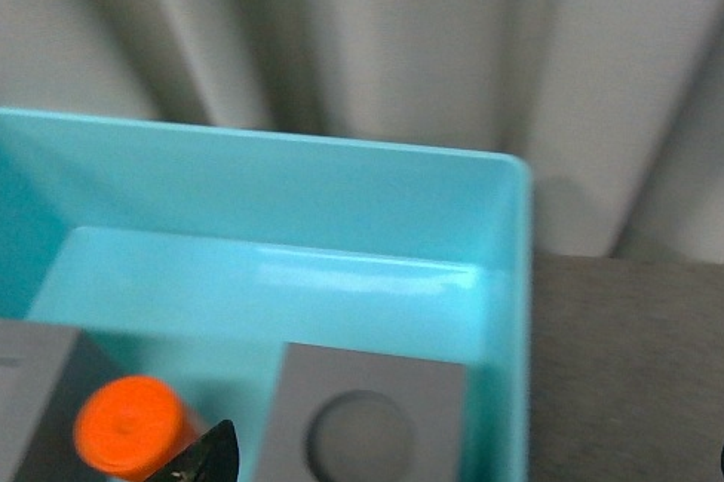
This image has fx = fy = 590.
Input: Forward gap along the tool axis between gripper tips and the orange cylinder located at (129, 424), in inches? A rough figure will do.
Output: 5 in
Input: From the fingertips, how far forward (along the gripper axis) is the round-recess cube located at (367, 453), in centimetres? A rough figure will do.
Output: 13 cm
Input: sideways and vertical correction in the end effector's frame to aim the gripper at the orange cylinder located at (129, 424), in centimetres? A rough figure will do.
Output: left: 14 cm / down: 11 cm
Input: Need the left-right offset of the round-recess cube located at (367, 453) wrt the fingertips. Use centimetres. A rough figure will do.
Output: left: 3 cm
